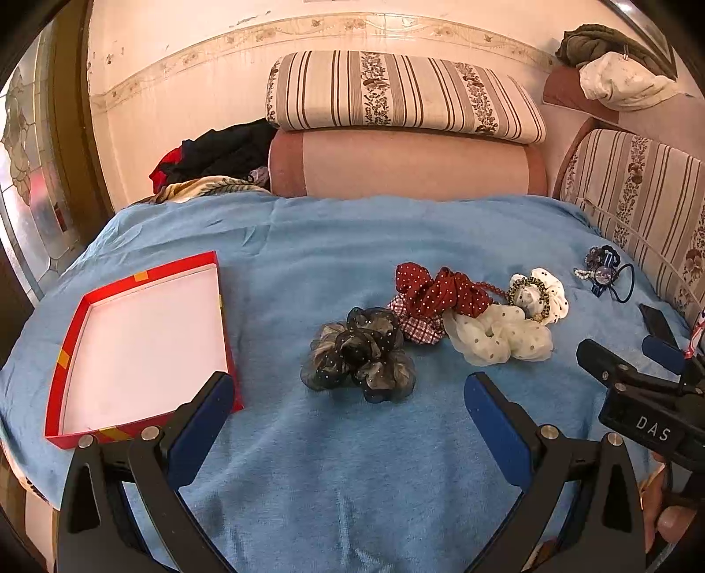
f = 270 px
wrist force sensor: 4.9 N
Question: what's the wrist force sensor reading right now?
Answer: it's reading 4.9 N.

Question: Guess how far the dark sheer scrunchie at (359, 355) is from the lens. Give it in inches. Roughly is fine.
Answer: 8in

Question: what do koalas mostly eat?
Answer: koalas mostly eat eucalyptus leaves.

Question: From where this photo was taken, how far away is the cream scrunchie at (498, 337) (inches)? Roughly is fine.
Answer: 9in

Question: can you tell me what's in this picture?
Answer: a gripper is over a blue cloth with some scrunchies and a red-rimmed white box on it, with striped cushions behind and part of another gripper on the right.

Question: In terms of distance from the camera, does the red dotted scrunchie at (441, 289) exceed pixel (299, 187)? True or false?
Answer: False

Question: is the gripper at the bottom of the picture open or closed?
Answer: it's open

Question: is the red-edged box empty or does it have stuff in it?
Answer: it's empty

